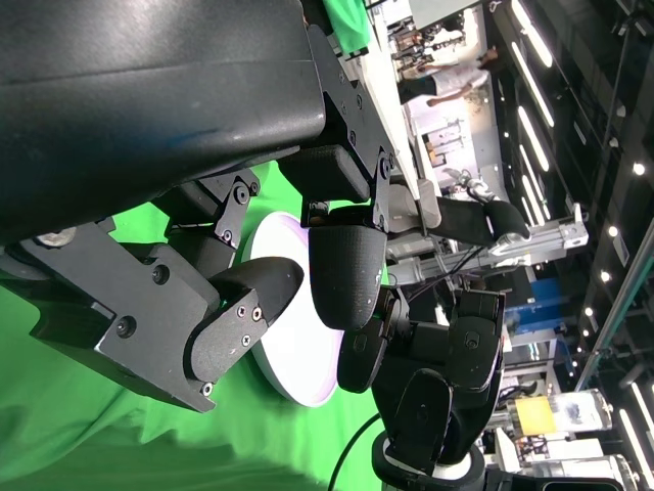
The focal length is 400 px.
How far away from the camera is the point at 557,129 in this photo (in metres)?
5.086

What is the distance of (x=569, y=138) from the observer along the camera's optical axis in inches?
200.45

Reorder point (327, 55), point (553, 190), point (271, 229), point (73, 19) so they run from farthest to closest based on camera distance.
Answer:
point (553, 190), point (271, 229), point (327, 55), point (73, 19)

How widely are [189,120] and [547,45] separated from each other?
5.980 metres

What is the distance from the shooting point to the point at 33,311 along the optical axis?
0.194m

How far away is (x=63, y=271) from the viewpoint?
0.067 m

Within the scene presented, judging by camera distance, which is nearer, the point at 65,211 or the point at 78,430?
the point at 65,211

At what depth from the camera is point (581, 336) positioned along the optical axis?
497.7 centimetres

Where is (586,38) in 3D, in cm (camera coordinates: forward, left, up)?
(436.8, -278.5, 228.8)

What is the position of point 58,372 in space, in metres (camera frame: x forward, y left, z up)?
(0.196, 0.135, -0.062)

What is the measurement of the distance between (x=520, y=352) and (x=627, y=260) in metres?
1.662

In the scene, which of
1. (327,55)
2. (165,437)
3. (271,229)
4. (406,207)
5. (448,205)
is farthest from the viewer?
(448,205)

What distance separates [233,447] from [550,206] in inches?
235.20

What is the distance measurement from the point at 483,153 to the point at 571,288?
2.095 metres

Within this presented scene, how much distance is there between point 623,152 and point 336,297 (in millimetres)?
5425

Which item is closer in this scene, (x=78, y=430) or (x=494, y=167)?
(x=78, y=430)

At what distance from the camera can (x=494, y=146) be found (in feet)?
17.834

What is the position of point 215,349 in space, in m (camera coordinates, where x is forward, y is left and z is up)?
(0.097, 0.029, -0.025)

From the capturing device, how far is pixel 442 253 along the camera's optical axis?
2731mm

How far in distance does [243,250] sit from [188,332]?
28.5cm

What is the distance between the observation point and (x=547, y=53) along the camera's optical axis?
15.987ft

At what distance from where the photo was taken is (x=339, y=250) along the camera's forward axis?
0.128 m

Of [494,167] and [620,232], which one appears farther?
[494,167]
